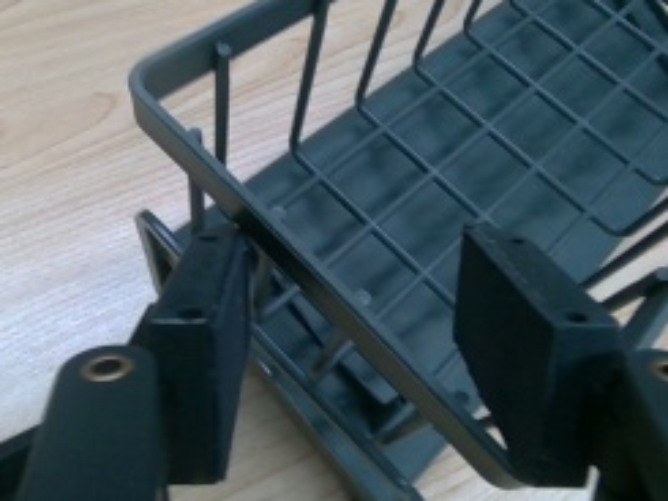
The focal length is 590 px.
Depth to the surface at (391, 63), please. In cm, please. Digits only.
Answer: 24.9
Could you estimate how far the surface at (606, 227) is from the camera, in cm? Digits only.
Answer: 20.6
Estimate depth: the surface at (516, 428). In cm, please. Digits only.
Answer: 8.4
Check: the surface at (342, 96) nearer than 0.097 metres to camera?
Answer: No.
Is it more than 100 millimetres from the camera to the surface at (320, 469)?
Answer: Yes.
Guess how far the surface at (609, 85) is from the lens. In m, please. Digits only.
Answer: 0.235
